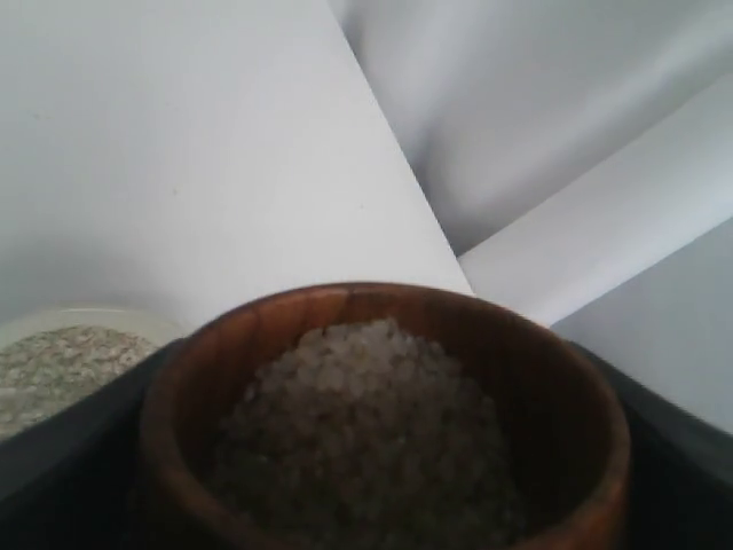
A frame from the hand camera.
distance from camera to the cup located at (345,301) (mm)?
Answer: I'd say 122 mm.
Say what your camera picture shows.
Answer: It shows a close-up of a wooden vessel with whitish grains inside, a second container of grains at the left, and a white background.
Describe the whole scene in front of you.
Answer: A brown wooden container holding pale, rice-like grains fills the lower middle of the view, with dark, blurry shapes on either side of it. To its left is a pale, see-through-looking container of speckled grains. Behind them are plain white and grey surfaces.
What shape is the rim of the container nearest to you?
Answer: Round
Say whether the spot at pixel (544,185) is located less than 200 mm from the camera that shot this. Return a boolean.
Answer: False
